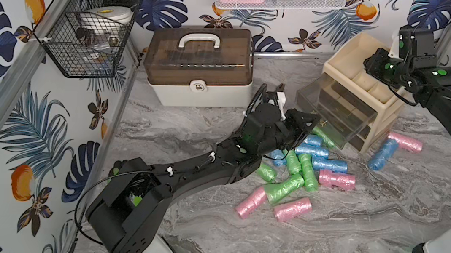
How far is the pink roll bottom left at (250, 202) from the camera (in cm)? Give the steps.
Actual span: about 9.8 cm
Opposite edges: (236, 214), (264, 190)
Span in the image = sqrt((264 - 236)^2 + (214 - 190)^2) = 37 px
Focal length: about 310 px
Depth = focal length * actual span / span in the image = 310 * 9.8 / 37 = 82.1 cm
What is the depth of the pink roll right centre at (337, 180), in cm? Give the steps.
Actual span: about 10.8 cm
Opposite edges: (318, 177), (356, 183)
Span in the image = sqrt((356 - 318)^2 + (183 - 177)^2) = 38 px
Depth = focal length * actual span / span in the image = 310 * 10.8 / 38 = 88.1 cm
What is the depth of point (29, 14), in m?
0.72
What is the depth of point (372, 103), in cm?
79.2
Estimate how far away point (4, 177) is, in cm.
66.8
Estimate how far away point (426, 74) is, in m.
0.59
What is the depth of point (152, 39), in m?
0.99
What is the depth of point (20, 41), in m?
0.70
